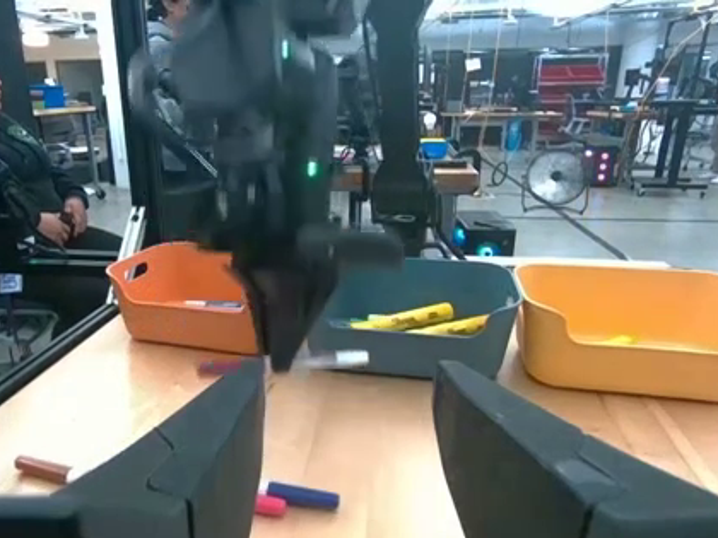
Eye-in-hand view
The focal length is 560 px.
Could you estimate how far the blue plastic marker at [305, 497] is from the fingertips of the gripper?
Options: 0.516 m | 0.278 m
0.278 m
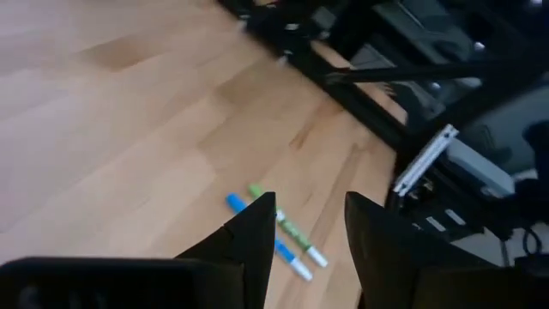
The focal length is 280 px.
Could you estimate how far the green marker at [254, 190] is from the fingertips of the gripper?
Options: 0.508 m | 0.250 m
0.250 m
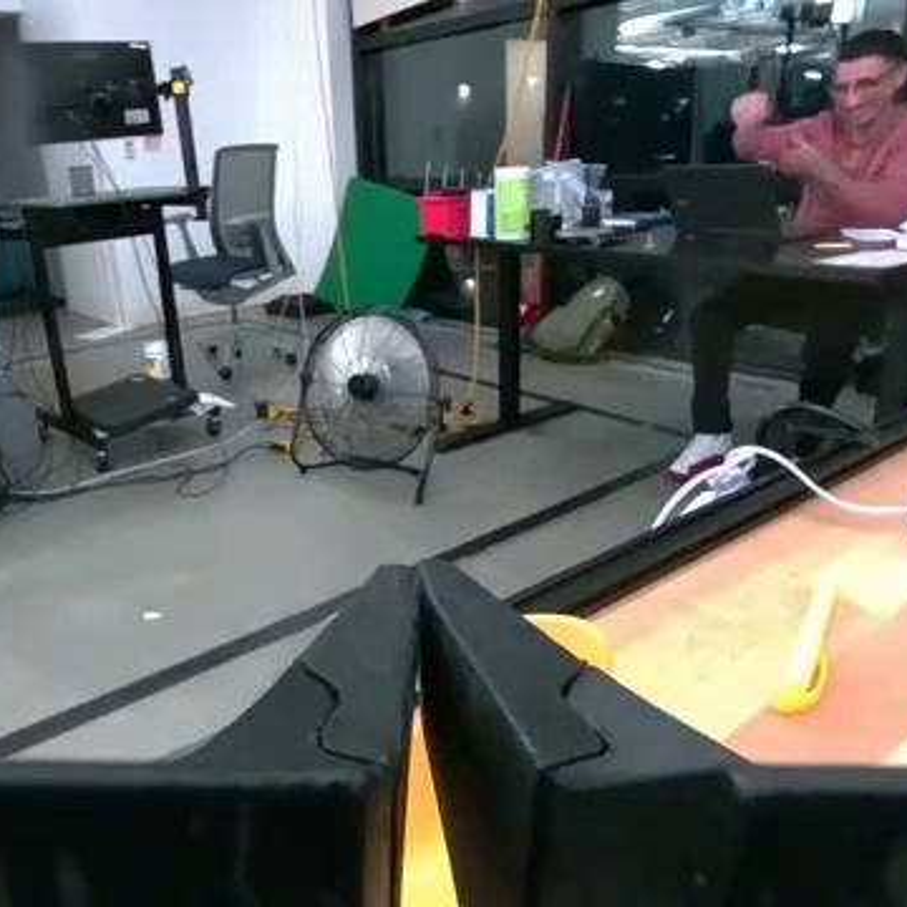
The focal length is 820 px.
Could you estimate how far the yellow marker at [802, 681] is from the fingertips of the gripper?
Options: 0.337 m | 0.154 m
0.337 m
